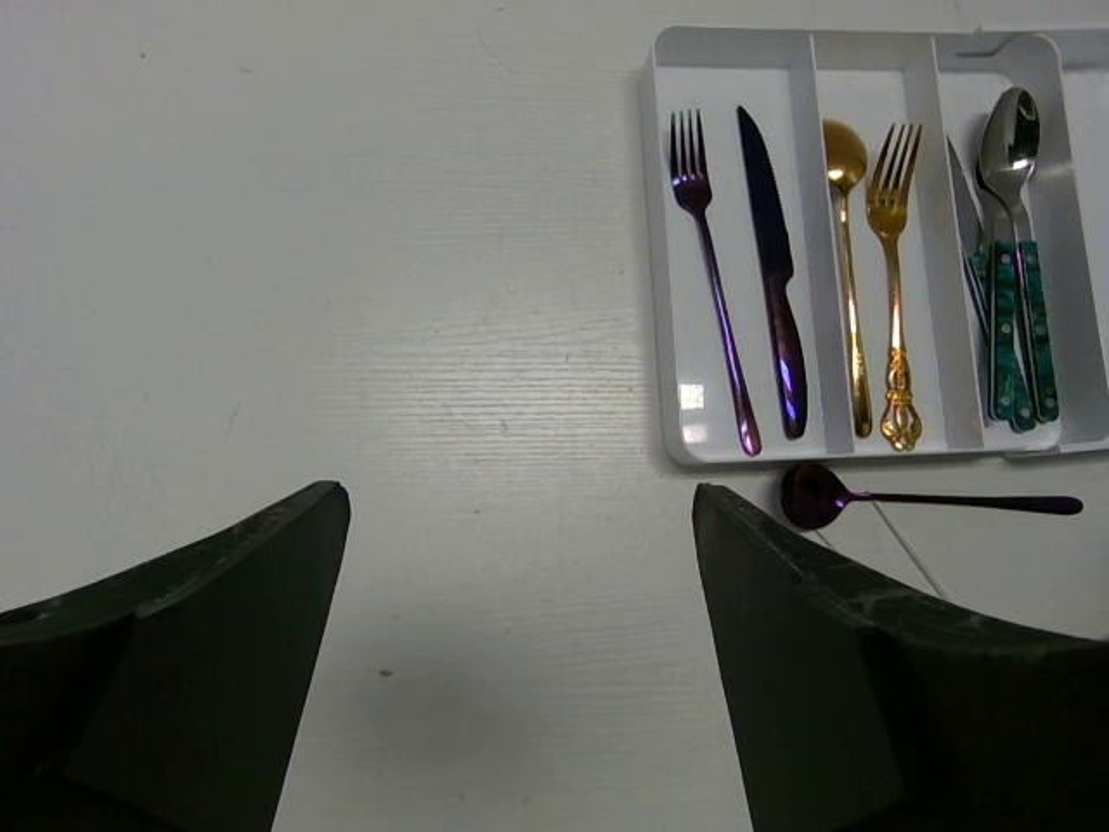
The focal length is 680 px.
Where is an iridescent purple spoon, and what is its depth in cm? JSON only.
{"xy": [815, 494], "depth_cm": 39.9}
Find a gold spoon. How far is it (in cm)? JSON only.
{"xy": [844, 151], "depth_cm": 43.1}
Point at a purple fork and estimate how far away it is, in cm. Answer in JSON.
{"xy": [687, 134], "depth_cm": 42.6}
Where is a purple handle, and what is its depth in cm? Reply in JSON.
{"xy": [784, 328], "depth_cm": 41.9}
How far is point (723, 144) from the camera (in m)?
0.435
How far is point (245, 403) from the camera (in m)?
0.390
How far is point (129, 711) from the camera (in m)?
0.074
